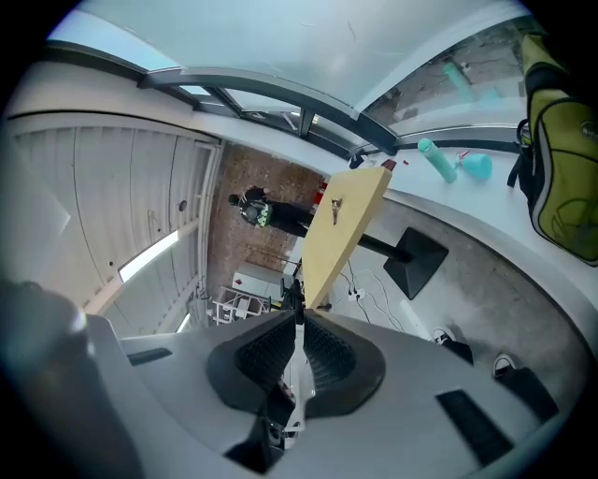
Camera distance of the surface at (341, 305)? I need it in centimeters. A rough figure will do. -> 151 cm
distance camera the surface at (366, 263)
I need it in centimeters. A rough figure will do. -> 137 cm
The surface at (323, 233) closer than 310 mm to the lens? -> no
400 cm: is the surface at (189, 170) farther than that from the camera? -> no
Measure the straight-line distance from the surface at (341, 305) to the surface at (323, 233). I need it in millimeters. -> 1158 mm
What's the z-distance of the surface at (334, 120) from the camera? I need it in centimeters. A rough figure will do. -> 78 cm
